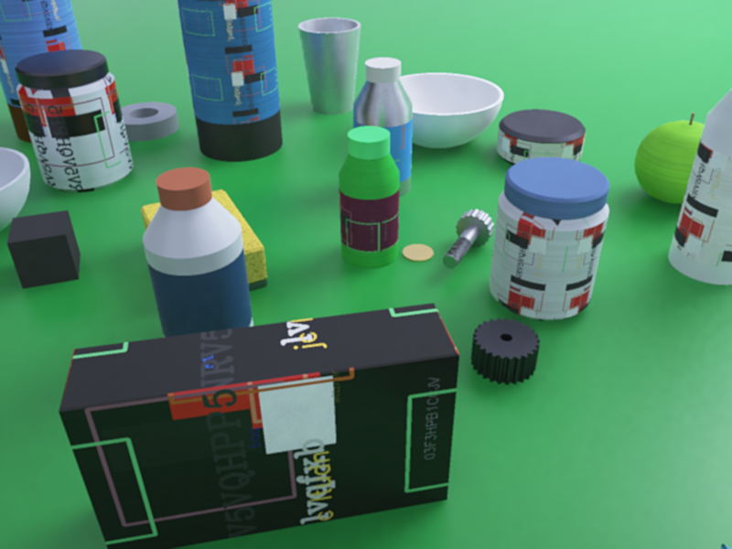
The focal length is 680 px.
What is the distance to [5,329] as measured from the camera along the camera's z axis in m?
0.47

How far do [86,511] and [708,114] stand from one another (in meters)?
0.46

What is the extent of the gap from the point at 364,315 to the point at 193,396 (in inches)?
3.35

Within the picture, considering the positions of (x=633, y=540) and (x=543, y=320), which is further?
(x=543, y=320)

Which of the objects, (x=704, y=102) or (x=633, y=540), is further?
(x=704, y=102)

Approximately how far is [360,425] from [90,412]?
11.2cm

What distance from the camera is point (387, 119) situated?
22.74 inches

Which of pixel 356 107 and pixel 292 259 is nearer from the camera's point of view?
pixel 292 259

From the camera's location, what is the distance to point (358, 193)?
0.49m

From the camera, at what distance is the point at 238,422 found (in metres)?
0.29

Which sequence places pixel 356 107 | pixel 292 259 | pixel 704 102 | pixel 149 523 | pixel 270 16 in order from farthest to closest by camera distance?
pixel 704 102, pixel 270 16, pixel 356 107, pixel 292 259, pixel 149 523

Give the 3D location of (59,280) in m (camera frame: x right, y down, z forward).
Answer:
(-0.230, 0.004, 0.511)

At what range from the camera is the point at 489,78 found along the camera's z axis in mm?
912

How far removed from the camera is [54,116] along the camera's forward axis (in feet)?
1.94

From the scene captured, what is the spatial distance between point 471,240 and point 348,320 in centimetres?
23.7

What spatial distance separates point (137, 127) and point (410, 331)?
0.54 metres

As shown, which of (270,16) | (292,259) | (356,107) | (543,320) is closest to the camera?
(543,320)

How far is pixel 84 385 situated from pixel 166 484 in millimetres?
58

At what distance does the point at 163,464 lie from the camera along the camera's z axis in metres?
0.29

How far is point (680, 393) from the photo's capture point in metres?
0.41

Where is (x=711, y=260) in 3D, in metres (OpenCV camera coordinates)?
(0.250, -0.010, 0.494)

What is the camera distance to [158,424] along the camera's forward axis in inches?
10.95

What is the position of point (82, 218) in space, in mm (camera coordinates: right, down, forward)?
(-248, -49, 596)
